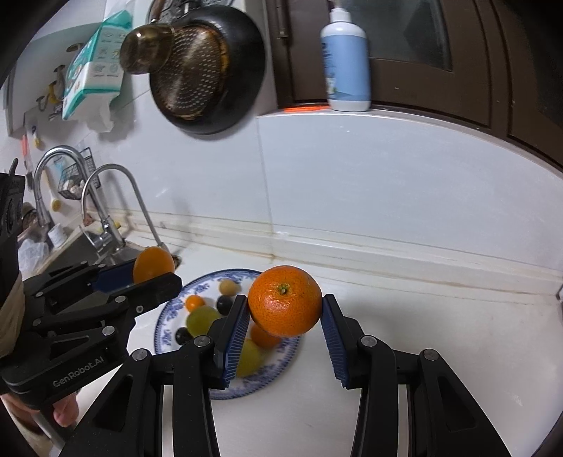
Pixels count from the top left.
nearer item, the point at [224, 397] vs the point at [232, 125] = the point at [224, 397]
camera-to-point at [161, 320] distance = 282 mm
range to the point at [358, 326] = 87 mm
farther object (the point at [350, 367] | the point at [405, 107]) = the point at [405, 107]
direct distance the point at [161, 320]–the point at [232, 125] = 318 mm
the point at [435, 179] camera range = 231 mm
est. distance the point at [350, 367] to the point at [224, 397] = 202 mm
